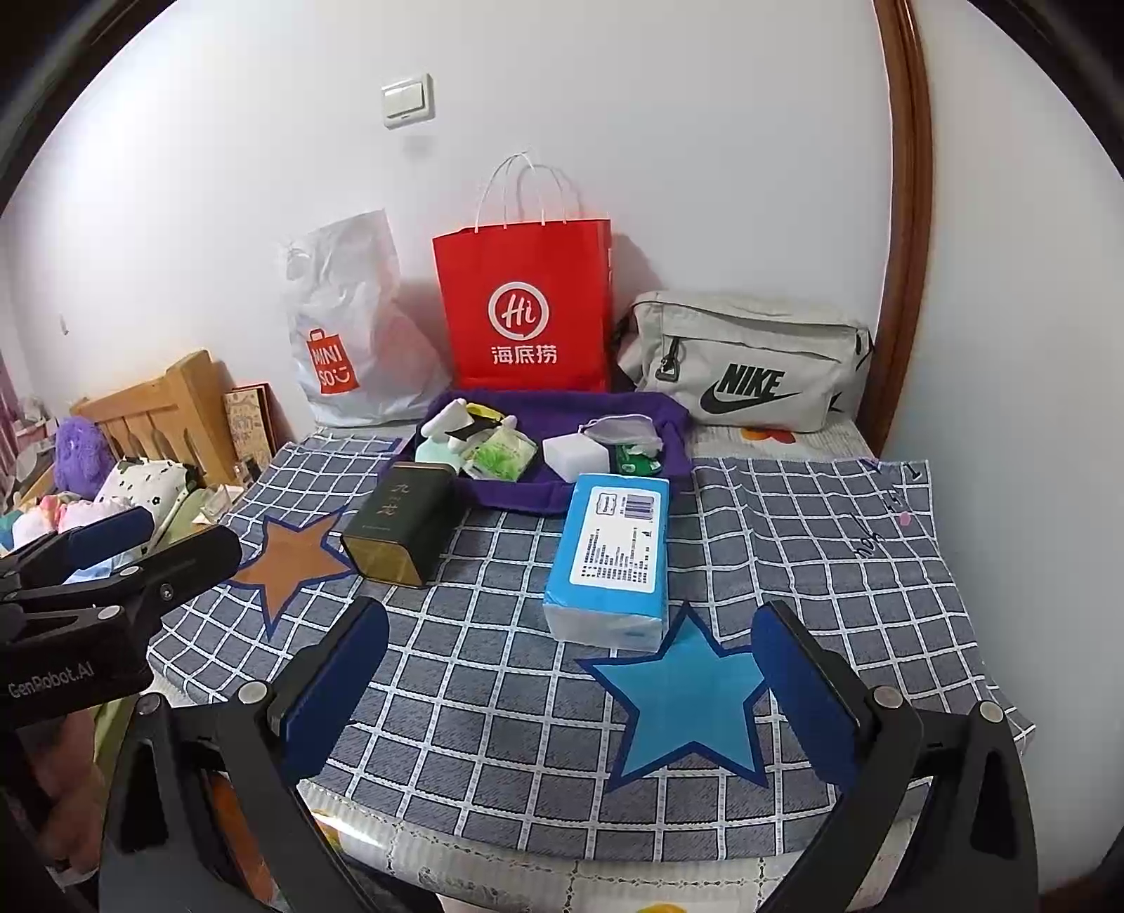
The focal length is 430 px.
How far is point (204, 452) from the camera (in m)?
0.831
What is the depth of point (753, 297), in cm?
61.0
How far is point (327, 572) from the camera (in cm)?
40.2
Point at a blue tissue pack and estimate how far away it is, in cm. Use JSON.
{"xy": [606, 584], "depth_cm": 31.5}
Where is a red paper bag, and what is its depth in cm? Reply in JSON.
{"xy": [525, 290], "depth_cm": 54.0}
